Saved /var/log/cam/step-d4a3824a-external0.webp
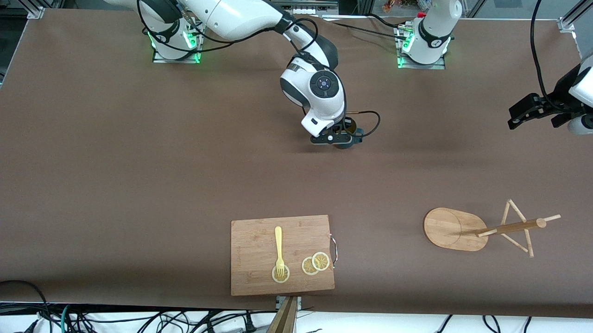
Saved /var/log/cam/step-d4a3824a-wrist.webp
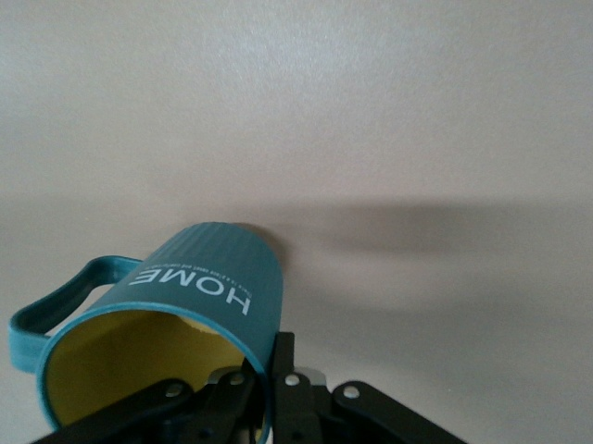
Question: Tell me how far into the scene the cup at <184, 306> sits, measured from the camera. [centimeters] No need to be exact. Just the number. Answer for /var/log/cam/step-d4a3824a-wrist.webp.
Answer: 12

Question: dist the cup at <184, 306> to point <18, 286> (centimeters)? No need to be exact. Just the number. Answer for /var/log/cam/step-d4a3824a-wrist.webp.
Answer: 23

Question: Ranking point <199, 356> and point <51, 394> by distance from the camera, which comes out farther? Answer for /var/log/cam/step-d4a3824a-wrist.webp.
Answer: point <199, 356>

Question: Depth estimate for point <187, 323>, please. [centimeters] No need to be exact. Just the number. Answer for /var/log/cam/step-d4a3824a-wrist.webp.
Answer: 22

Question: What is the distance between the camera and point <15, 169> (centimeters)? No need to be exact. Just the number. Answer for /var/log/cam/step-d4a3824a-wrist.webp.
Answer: 24

